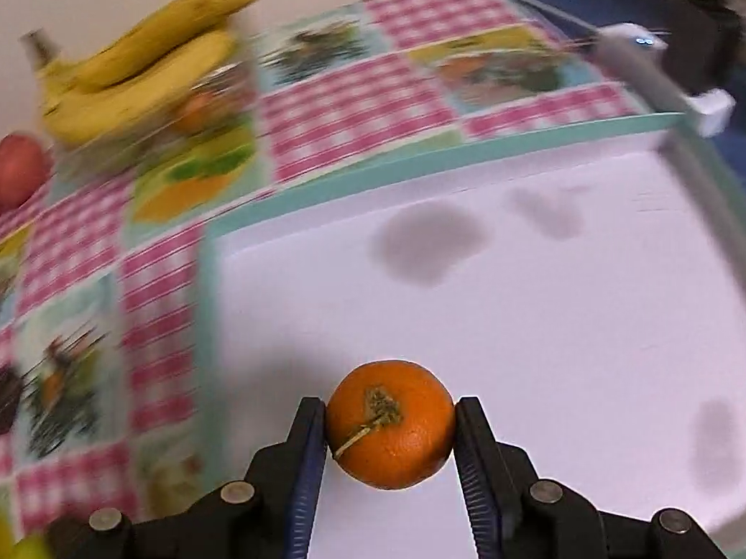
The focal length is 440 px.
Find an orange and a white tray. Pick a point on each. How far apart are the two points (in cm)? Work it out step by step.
Orange: pixel (389, 414), depth ≈ 10.2 cm
White tray: pixel (593, 281), depth ≈ 20.2 cm
Difference in the image plane ≈ 10.8 cm
Depth difference = 20.2 - 10.2 = 10.0 cm
Total distance = sqrt(difference in the image plane^2 + depth difference^2) = sqrt(10.8^2 + 10.0^2) = 14.7 cm
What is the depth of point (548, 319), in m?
0.198
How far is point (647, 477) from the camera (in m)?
0.157
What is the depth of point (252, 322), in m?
0.222
